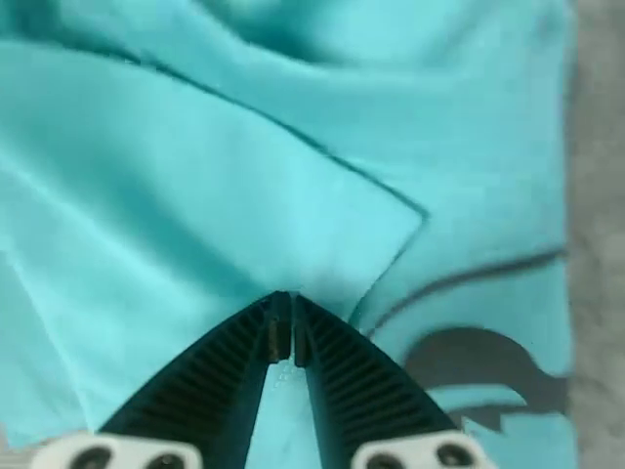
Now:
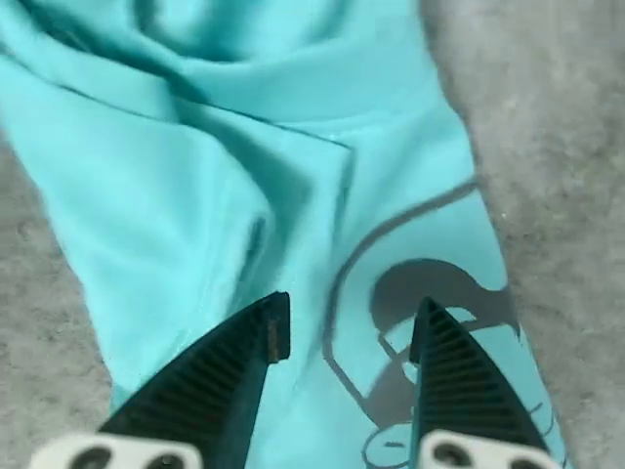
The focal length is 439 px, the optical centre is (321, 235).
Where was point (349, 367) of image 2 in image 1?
hidden
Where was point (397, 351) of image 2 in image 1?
hidden
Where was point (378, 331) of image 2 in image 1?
hidden
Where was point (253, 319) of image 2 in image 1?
on the gripper
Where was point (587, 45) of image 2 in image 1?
out of view
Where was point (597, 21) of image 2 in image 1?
out of view
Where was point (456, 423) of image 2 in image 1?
on the gripper
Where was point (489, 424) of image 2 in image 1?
on the gripper
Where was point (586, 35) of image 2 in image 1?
out of view
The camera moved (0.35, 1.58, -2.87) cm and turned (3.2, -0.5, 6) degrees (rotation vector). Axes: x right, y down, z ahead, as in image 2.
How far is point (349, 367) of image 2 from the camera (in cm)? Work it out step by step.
Match in image 1: hidden, so can't triangulate
Depth by eye ~ 16.5 cm
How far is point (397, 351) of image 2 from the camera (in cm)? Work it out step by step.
Match in image 1: hidden, so can't triangulate
Depth by eye ~ 16.1 cm
